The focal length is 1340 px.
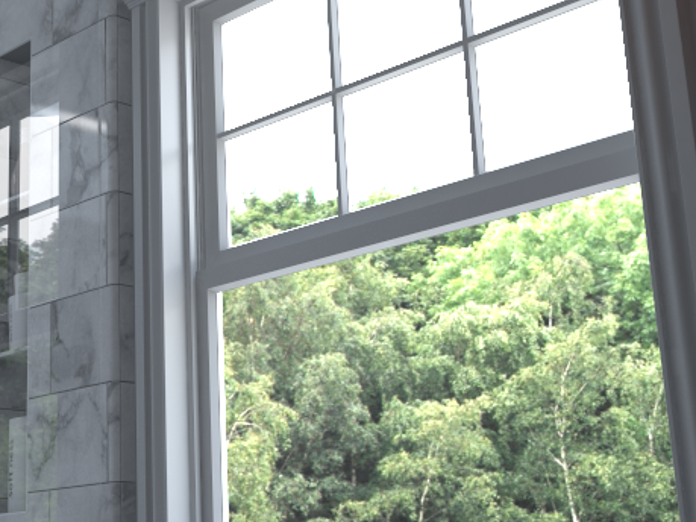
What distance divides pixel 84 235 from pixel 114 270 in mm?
3725

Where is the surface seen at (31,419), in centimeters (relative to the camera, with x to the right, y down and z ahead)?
(-126, 63, 528)

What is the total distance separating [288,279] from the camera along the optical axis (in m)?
15.1

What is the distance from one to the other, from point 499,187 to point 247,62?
247cm

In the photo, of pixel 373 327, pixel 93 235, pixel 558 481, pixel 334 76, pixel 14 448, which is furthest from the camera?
pixel 373 327

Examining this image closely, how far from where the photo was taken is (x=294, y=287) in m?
15.0

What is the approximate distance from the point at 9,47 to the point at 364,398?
8.76 meters

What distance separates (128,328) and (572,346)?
12.3 meters

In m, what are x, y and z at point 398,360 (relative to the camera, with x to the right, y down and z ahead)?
(0.52, 1.06, 14.57)

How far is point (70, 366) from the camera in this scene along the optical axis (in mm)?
5478

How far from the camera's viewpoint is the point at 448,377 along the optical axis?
47.2 feet

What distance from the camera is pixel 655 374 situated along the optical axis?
13.9m

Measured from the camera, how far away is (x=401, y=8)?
3881 millimetres

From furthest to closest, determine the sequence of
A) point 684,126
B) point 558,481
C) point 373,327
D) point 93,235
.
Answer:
1. point 373,327
2. point 558,481
3. point 93,235
4. point 684,126

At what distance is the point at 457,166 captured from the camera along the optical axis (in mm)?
15306

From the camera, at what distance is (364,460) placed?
14254 millimetres

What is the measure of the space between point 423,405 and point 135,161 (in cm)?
1227

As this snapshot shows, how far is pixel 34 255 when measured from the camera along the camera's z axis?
5732 millimetres

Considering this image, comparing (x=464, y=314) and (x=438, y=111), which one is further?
(x=438, y=111)

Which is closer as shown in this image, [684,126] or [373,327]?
[684,126]

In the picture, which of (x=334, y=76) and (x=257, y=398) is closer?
(x=334, y=76)

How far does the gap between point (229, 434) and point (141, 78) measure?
1249 centimetres

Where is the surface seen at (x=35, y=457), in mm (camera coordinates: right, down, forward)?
(-1221, 771, 5194)
